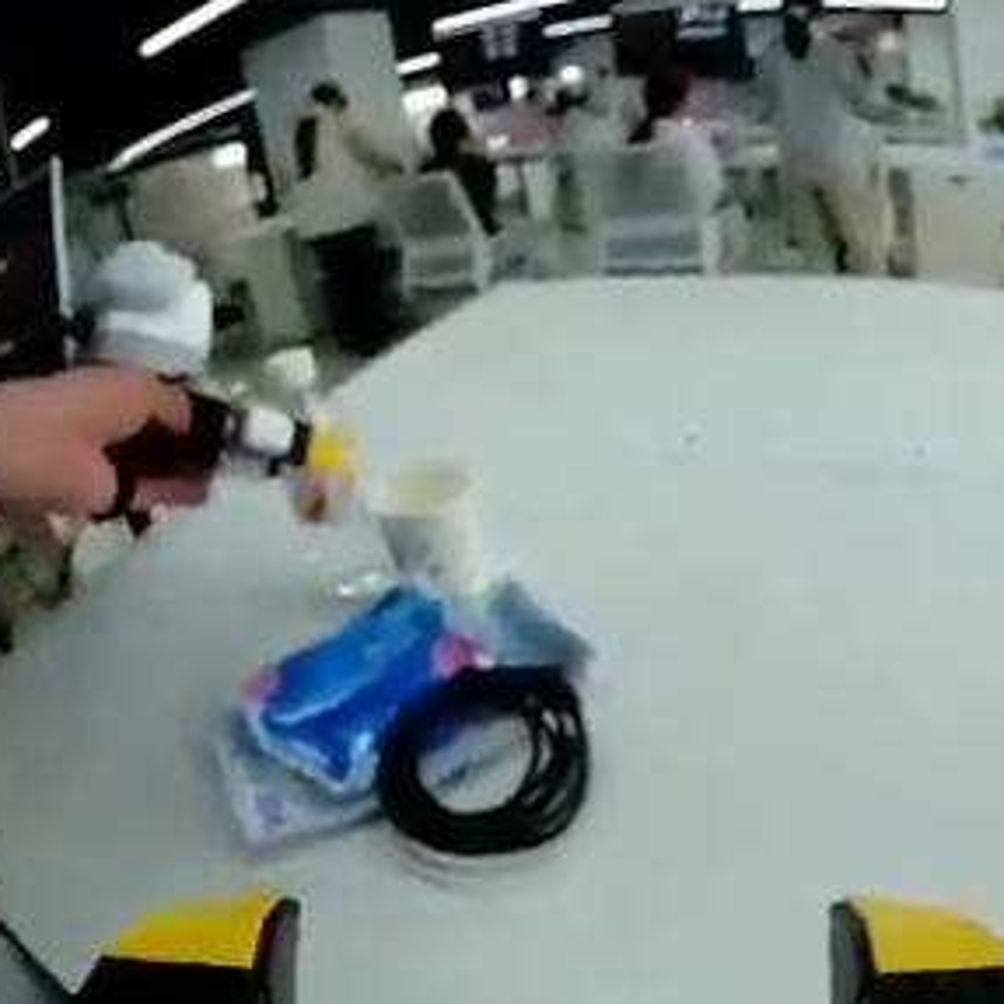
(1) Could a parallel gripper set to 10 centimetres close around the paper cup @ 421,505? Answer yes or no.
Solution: Yes
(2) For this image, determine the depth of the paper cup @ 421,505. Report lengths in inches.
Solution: I'd say 19.2 inches.
